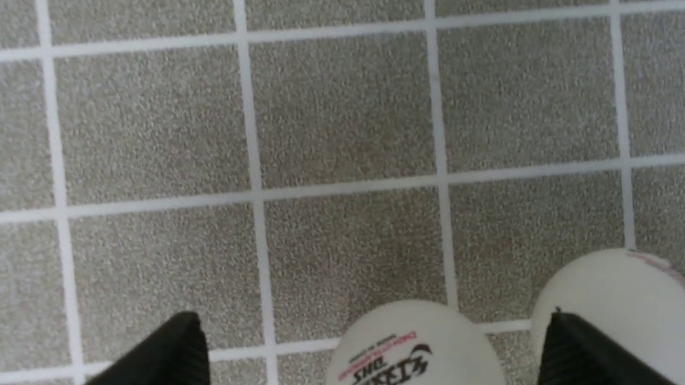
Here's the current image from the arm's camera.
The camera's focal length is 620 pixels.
| larger camera distance point (452, 216) or the printed ball at (415, 375) | Point (452, 216) |
| 3D distance between point (541, 180) and the printed ball at (415, 375) | 2.5 inches |
| distance camera to point (437, 324) | 5.1 inches |
| Distance (point (9, 382), point (168, 115)) | 3.0 inches |
| Euclidean point (452, 216)–point (61, 77) | 4.0 inches |
